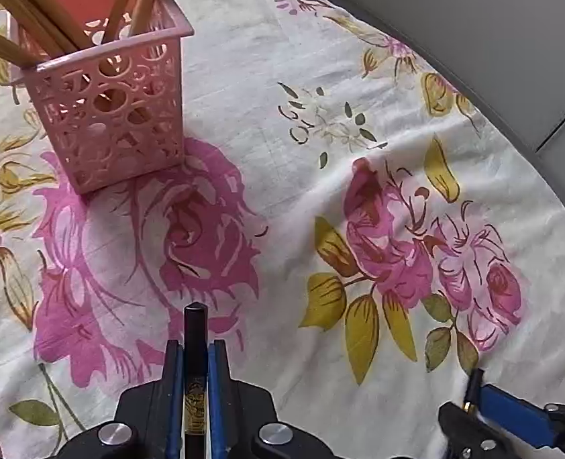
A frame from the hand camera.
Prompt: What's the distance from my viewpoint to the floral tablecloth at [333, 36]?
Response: 32.6 cm.

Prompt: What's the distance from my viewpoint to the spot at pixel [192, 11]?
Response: 31.5 cm.

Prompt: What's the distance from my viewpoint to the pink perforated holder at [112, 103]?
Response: 17.5 cm.

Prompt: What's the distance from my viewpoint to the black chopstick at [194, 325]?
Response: 12.2 cm.

